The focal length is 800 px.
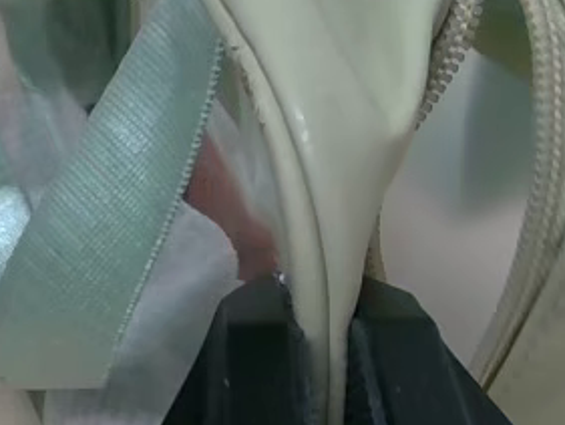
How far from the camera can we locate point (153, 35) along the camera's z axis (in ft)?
0.35

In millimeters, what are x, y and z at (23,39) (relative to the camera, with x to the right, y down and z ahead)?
(-69, -46, 207)

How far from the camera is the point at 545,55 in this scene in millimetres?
93

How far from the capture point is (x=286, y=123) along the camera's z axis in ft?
0.27

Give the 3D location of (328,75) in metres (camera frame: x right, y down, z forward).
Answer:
(0.005, -0.015, 0.086)

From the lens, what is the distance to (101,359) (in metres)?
0.13

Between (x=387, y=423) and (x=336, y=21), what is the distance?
0.172 ft

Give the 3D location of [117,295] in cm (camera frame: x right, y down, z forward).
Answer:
(-2.6, 1.3, 12.5)

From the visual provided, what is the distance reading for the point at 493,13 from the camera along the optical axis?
0.336 ft

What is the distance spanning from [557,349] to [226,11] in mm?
59

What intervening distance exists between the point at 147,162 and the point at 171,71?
0.01 metres

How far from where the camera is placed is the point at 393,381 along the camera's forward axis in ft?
0.24

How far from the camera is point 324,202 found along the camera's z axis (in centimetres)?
8.1

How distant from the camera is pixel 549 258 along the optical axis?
0.308 feet

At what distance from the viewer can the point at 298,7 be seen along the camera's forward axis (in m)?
0.09

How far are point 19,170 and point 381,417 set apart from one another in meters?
0.16
